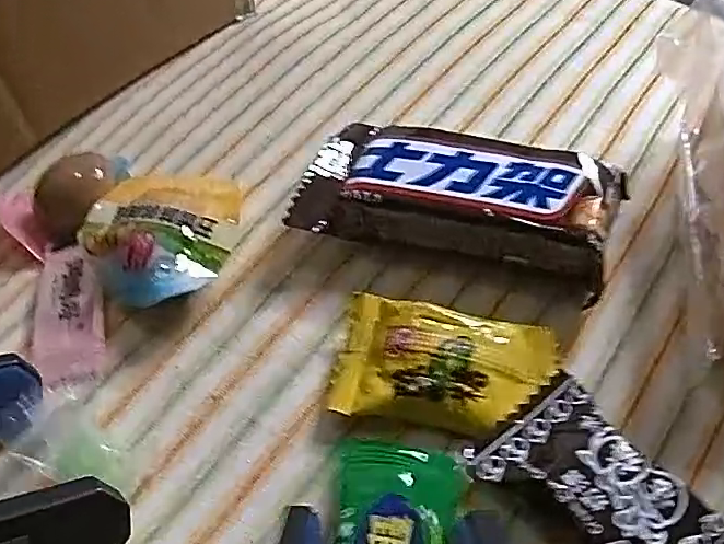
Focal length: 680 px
[request] If the yellow candy near [441, 358] stays put and the black-and-white candy near [606, 501] is nudged sideways toward it, is the black-and-white candy near [606, 501] nudged left or right?
[reply] left
[request] Suppose the camera were aimed squarely at the black-and-white candy near [606, 501]. Which way, right or left, should it pan to center the yellow candy near [441, 358]?
[reply] left
